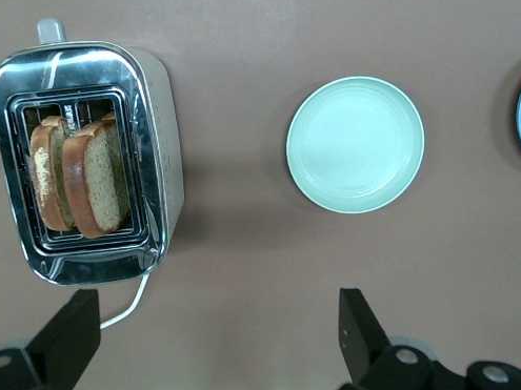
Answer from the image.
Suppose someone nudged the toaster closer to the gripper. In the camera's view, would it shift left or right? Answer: right
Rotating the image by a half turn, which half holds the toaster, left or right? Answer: right
